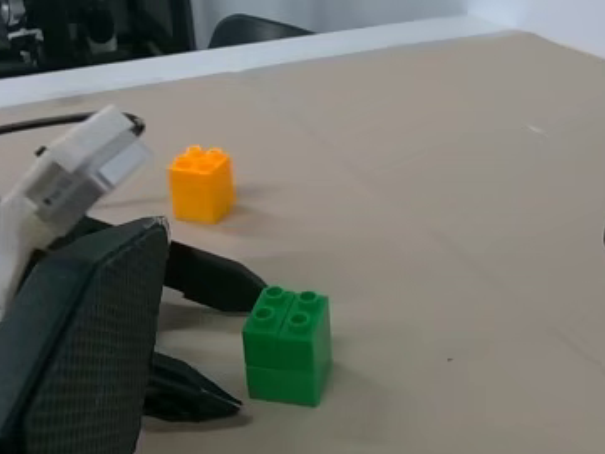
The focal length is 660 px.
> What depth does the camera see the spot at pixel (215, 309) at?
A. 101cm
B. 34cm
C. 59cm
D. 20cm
B
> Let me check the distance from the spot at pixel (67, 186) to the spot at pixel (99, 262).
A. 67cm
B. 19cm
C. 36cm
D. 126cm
B
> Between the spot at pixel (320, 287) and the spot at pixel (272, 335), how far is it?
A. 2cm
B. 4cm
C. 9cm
C
